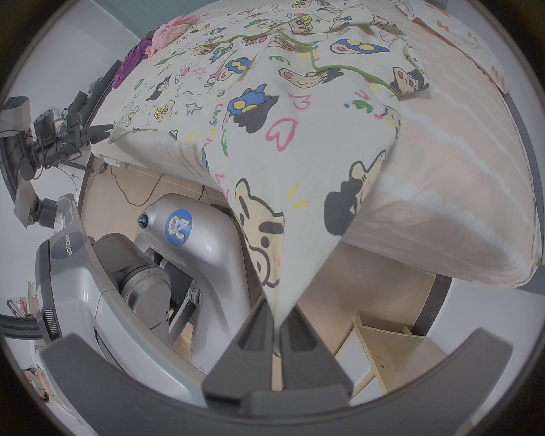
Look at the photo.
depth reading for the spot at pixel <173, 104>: 153 mm
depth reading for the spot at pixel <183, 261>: 325 mm
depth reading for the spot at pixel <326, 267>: 496 mm
